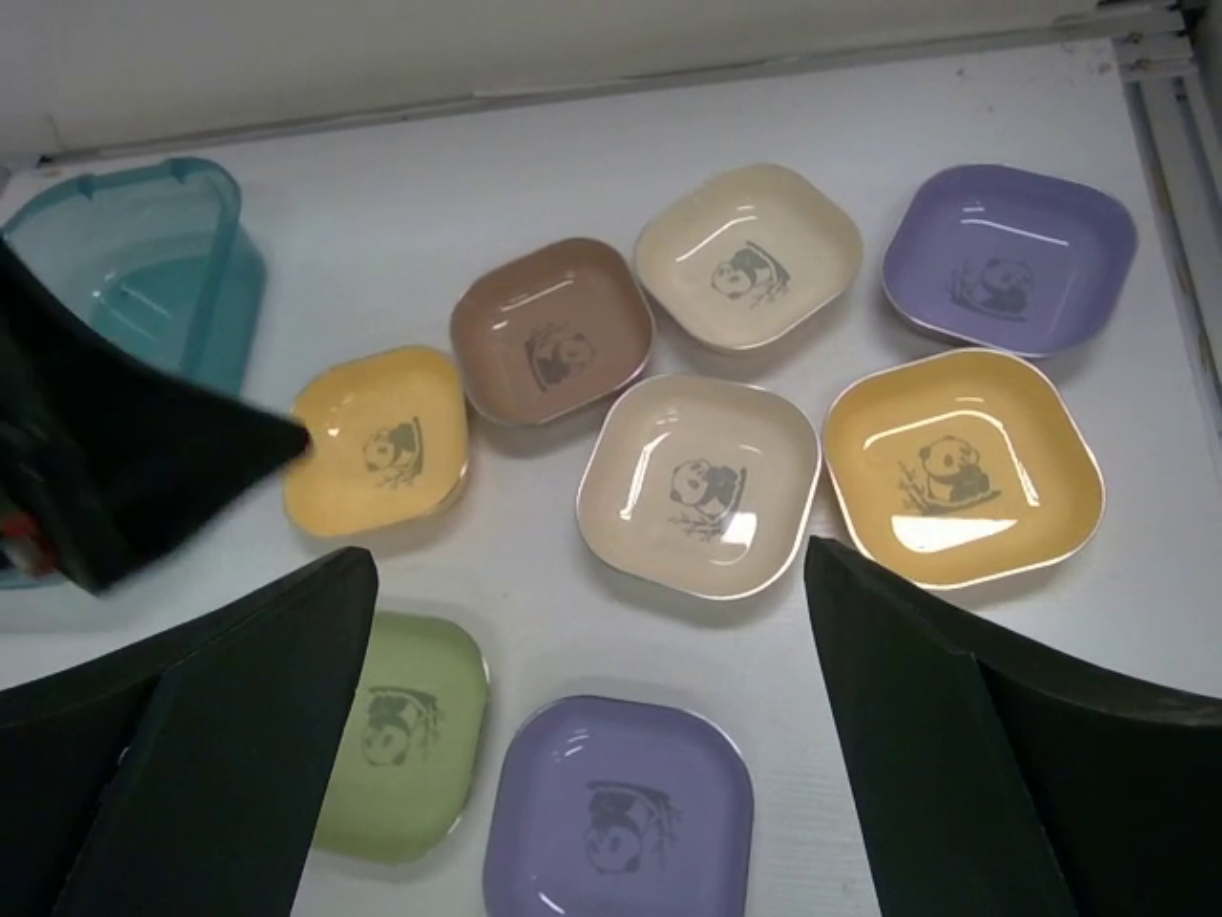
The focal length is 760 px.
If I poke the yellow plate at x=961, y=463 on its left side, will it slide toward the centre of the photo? no
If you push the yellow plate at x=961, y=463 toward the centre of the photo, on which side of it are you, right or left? right
